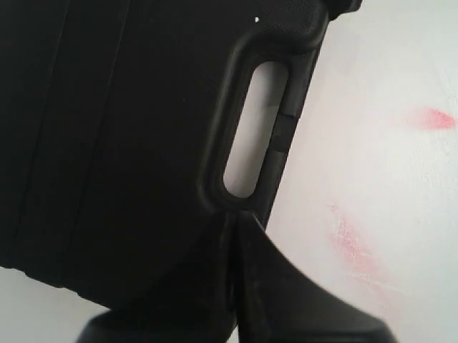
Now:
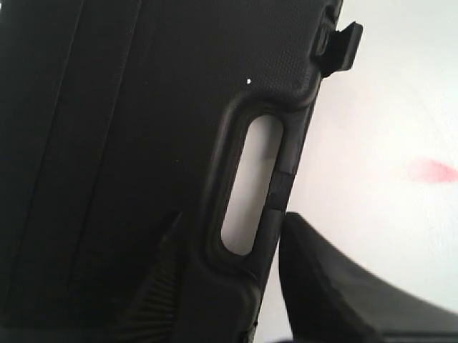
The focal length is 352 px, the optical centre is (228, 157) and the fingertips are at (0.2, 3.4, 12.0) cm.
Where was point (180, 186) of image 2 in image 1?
[186, 125]
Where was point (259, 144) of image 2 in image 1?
[262, 91]
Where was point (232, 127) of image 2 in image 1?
[238, 68]
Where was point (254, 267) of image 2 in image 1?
[256, 205]
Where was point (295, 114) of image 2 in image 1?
[302, 56]
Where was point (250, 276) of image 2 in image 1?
[253, 213]
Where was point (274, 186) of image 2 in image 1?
[278, 129]
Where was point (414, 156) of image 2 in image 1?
[415, 104]
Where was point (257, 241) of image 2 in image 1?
[261, 180]
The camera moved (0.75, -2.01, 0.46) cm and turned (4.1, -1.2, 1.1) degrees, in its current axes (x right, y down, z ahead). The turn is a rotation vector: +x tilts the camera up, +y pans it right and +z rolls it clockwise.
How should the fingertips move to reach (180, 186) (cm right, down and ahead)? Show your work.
In image 1: (186, 125)
Lens distortion: small
Without the rotation = (186, 125) rotated by (-4.1, 1.2, -1.1) degrees = (193, 151)
Shift in y = 151 - 186 = -35 px
Pixels from centre = 151 - 157 = -6 px
Depth = (focal length · move down - pixels from centre · move ahead) / shift = (352 · (-2.01) - (-6) · 0.46) / (-35) = (-707.52 - (-2.76)) / (-35) = -704.76 / (-35) = 20.1 cm
Right of the camera = (x - centre x) · depth / focal length = (180 - 228) · 20.1 / 352 = -2.7 cm
Down from the camera = (y - centre y) · depth / focal length = (186 - 157) · 20.1 / 352 = 1.7 cm
From the fingertips = (right, down, depth) - fingertips = (-2.7, 1.7, 20.1) - (0.2, 3.4, 12.0) = (-2.9, -1.7, 8.1) cm
If I closed now, would that point be between the fingertips? no
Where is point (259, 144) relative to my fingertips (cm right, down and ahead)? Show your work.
In image 1: (262, 91)
Lens distortion: small
Without the rotation = (262, 91) rotated by (-4.1, 1.2, -1.1) degrees = (268, 116)
Shift in y = 116 - 144 = -28 px
Pixels from centre = 116 - 157 = -41 px
Depth = (focal length · move down - pixels from centre · move ahead) / shift = (352 · (-2.01) - (-41) · 0.46) / (-28) = (-707.52 - (-18.86)) / (-28) = -688.66 / (-28) = 24.6 cm
Right of the camera = (x - centre x) · depth / focal length = (259 - 228) · 24.6 / 352 = 2.2 cm
Down from the camera = (y - centre y) · depth / focal length = (144 - 157) · 24.6 / 352 = -0.9 cm
From the fingertips = (right, down, depth) - fingertips = (2.2, -0.9, 24.6) - (0.2, 3.4, 12.0) = (2.0, -4.3, 12.6) cm
If I closed now, would that point be between the fingertips? no
